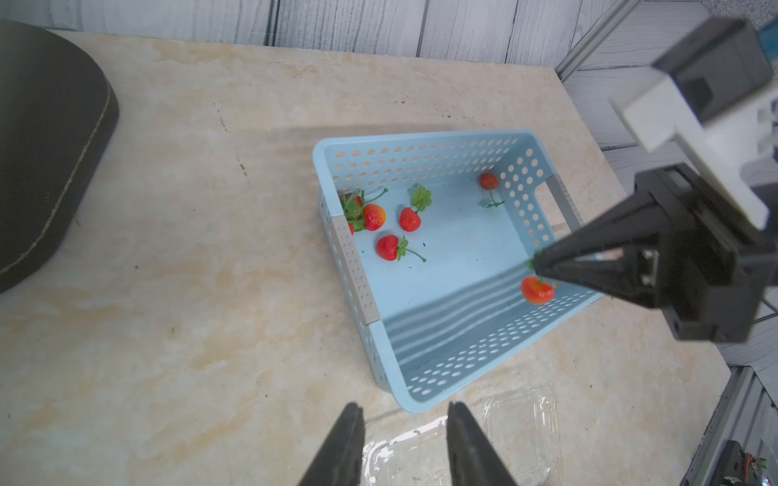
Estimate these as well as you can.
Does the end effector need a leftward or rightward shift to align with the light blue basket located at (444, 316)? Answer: Right.
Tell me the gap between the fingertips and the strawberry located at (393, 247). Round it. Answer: Approx. 19 centimetres.
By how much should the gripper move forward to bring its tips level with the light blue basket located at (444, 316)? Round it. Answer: Approx. 17 centimetres.
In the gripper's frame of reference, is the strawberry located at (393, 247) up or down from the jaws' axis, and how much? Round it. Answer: Down 4 centimetres.
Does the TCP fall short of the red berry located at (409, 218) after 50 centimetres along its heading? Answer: No.
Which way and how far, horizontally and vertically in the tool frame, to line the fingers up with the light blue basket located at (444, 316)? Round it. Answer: Right 5 centimetres and down 11 centimetres.
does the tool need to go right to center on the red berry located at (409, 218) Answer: Yes.
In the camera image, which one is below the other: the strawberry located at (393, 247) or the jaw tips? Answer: The jaw tips.
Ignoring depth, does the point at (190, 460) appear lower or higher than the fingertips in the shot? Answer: Lower.
